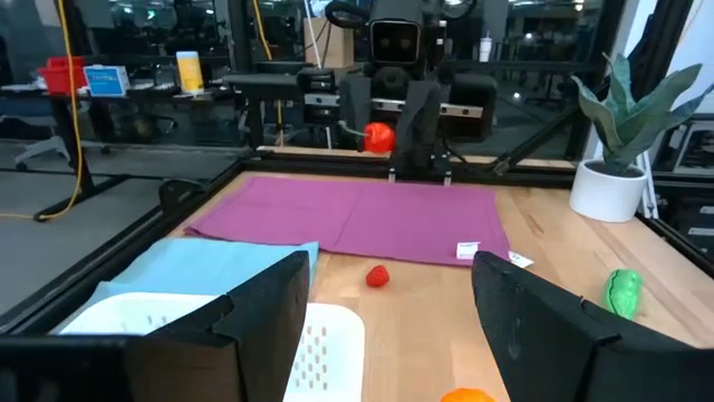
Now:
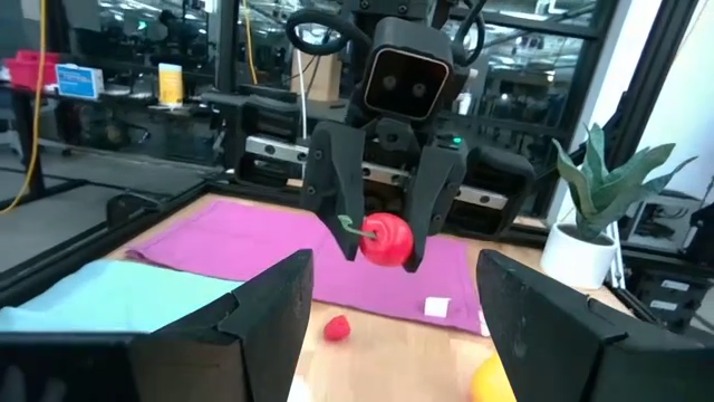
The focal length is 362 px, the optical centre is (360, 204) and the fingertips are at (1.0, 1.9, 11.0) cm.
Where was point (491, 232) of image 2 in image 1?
[516, 177]
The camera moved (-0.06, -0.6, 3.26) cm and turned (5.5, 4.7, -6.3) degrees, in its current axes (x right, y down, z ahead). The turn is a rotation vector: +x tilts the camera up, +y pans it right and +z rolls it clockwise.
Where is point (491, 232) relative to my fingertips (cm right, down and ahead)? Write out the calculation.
Same point in image 1: (516, 177)
Lens distortion: small
Without the rotation = (516, 177) rotated by (-5.5, -4.7, 6.3) degrees = (482, 227)
Parallax in x = 482 - 491 = -9 px, too small to triangulate
Depth ~ 25.7 cm
Right of the camera = (x - centre x) * depth / focal length = (491 - 360) * 25.7 / 362 = 9.3 cm
Down from the camera = (y - centre y) * depth / focal length = (232 - 204) * 25.7 / 362 = 2.0 cm
Offset = (right, down, depth) - fingertips = (9.3, 2.0, 25.7) - (1.0, 1.9, 11.0) = (8.3, 0.1, 14.7) cm
Between the fingers? no
